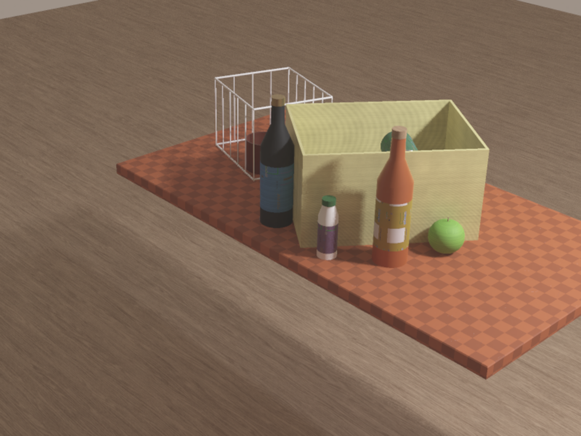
Compared with the bottle @ [277, 170], is the surface at [376, 408] farther from the camera? Yes or no? -> Yes
Compared with the surface at [450, 118], is the surface at [492, 171] farther from the camera? Yes or no? -> Yes
Compared with the surface at [346, 118], is the surface at [120, 128] farther from the camera? Yes or no? -> Yes
